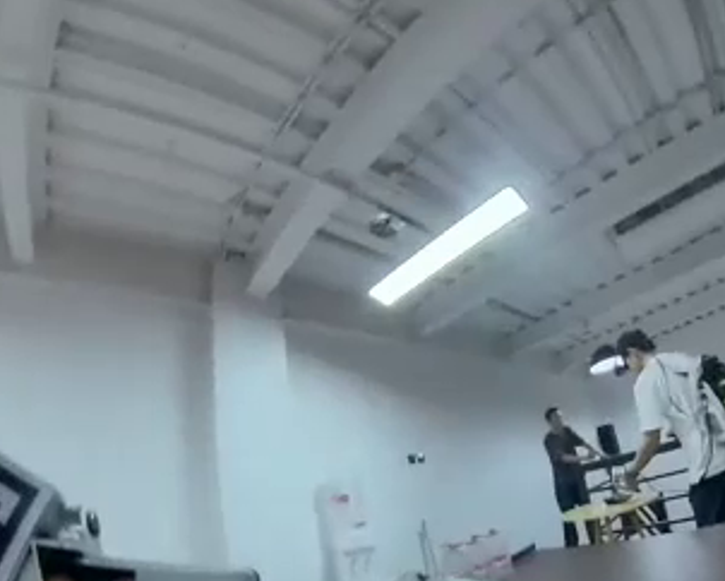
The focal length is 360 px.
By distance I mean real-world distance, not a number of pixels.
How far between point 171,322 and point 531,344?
13.978 ft

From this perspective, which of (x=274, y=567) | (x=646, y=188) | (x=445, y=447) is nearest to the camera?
(x=274, y=567)

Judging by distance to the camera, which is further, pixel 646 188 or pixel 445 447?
pixel 445 447

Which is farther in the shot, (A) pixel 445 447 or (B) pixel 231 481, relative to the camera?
(A) pixel 445 447

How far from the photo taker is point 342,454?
2.733 metres

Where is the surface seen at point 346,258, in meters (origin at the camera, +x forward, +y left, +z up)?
(3.184, 0.135, 0.278)

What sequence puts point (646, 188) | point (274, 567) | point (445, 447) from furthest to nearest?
1. point (445, 447)
2. point (646, 188)
3. point (274, 567)

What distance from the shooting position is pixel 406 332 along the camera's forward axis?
3.744 metres

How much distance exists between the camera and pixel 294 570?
75.34 inches

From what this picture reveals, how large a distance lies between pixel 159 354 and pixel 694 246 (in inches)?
211.56

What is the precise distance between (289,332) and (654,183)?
314.2 cm

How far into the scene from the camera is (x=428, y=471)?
3.040 meters

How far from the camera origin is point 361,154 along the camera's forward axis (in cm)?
190.3

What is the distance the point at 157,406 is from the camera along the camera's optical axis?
221.7 cm

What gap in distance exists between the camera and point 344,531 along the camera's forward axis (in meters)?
2.133

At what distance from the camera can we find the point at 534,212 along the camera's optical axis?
2934 millimetres

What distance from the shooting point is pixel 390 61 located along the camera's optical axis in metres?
1.711

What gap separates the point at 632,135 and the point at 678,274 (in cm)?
221.5

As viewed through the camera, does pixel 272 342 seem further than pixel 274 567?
Yes

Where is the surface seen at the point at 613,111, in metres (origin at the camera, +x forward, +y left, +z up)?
(2.085, -1.597, 1.309)

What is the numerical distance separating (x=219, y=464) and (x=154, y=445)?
1.555 ft

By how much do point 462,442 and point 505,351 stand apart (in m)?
1.766

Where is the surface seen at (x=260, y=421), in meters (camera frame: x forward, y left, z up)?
(2.317, 0.710, -0.849)
